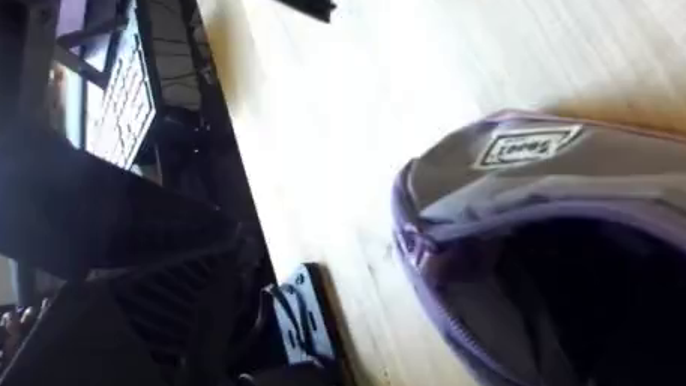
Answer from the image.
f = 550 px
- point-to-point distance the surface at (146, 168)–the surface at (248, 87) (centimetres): 21.0
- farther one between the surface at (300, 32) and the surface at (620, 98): surface at (300, 32)
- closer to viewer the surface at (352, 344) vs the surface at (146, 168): surface at (352, 344)
